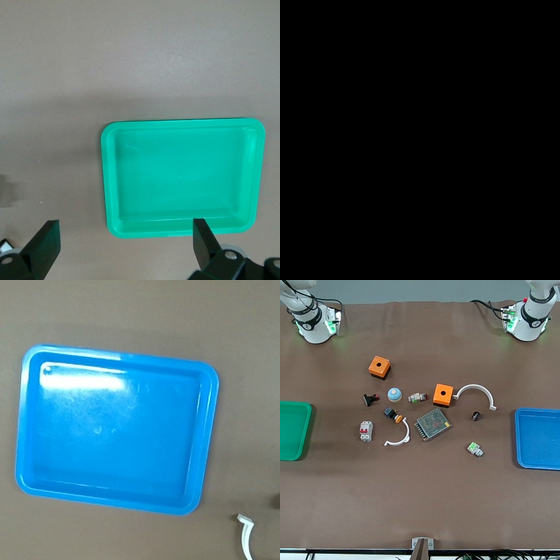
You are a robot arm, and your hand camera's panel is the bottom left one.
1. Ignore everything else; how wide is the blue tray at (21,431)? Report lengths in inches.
It measures about 13.3 in.
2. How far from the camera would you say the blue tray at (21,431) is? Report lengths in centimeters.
Close to 60.6 cm.
